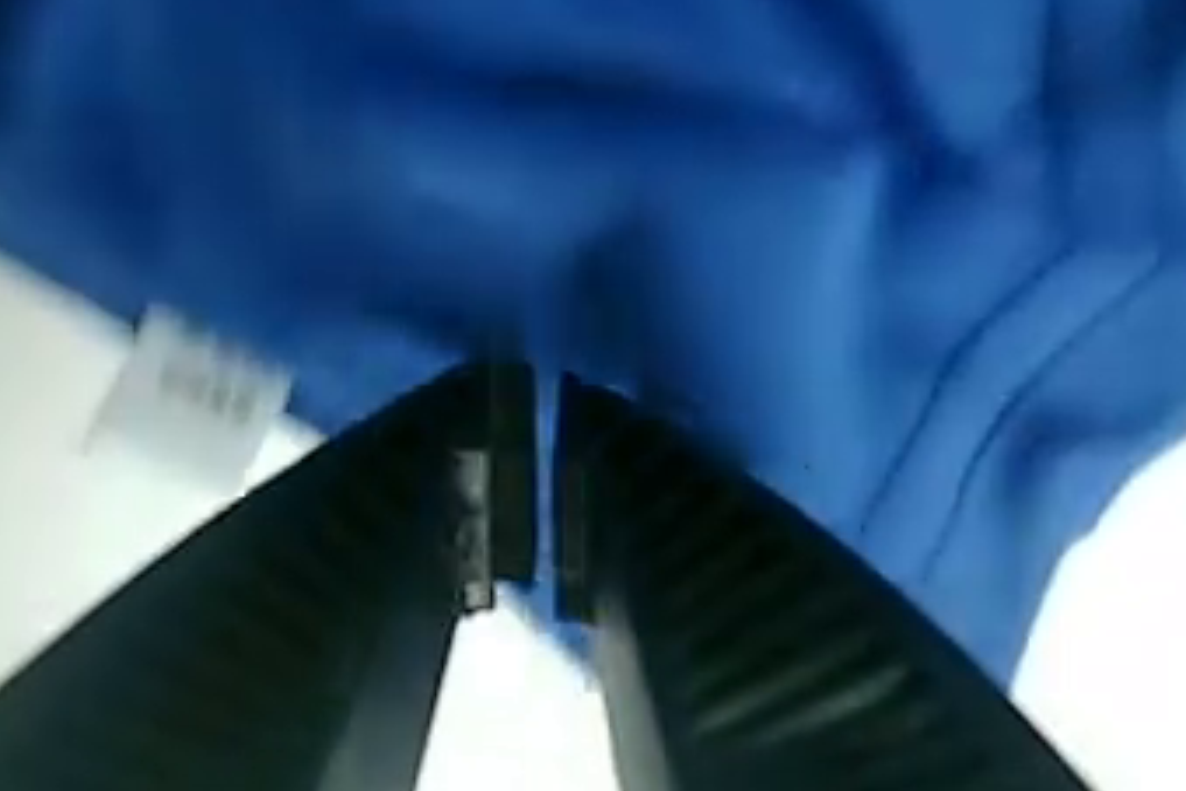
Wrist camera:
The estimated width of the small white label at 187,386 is 1.6 cm.
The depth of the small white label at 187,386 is 15.5 cm.
